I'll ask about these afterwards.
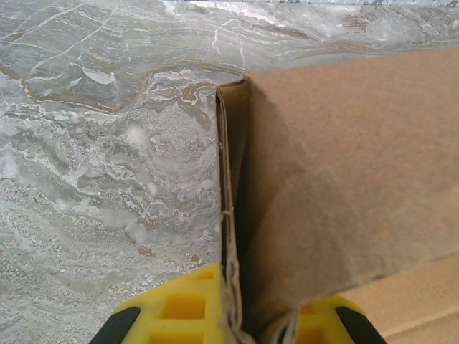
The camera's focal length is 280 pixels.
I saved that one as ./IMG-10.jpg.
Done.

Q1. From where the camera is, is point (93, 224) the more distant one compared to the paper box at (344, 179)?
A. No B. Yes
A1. B

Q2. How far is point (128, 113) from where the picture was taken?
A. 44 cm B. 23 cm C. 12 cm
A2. B

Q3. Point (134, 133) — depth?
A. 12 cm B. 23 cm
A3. B

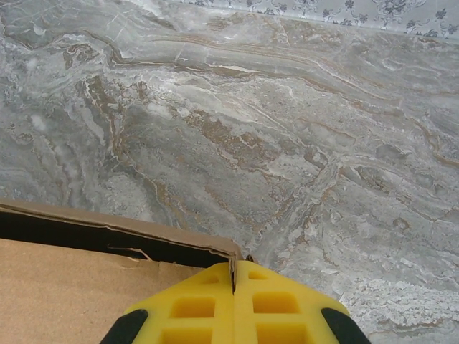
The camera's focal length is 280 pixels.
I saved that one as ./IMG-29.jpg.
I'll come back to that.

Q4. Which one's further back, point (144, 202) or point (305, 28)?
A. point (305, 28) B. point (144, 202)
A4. A

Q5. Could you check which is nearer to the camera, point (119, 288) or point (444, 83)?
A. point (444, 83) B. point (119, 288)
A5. B

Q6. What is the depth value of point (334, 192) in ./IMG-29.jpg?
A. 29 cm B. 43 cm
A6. A

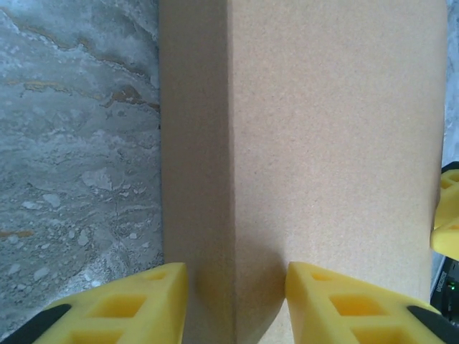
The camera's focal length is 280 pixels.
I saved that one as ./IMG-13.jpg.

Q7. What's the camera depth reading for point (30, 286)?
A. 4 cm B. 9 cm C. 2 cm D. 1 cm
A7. B

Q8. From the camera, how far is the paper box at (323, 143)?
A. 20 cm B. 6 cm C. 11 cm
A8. C

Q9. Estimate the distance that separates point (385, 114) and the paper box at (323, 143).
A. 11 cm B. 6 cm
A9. B

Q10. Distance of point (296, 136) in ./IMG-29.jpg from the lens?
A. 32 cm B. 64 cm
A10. A

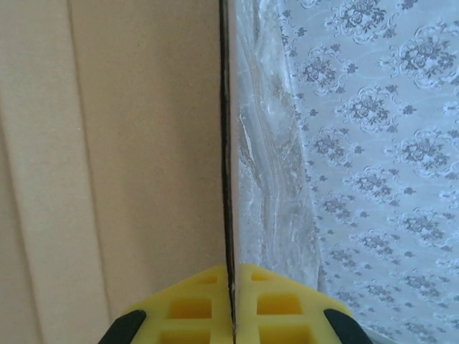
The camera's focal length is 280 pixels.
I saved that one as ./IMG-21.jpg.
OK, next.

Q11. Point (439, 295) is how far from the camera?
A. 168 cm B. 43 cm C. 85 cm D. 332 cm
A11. B

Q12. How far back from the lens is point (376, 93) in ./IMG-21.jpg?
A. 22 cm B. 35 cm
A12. B

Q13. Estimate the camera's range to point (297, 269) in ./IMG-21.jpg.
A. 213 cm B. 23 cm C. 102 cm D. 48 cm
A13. D

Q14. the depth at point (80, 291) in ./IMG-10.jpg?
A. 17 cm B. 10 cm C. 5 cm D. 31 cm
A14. A

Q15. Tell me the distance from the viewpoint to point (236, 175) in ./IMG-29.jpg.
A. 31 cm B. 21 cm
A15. A

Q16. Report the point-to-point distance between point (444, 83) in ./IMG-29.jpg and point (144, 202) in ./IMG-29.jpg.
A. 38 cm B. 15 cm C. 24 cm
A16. A

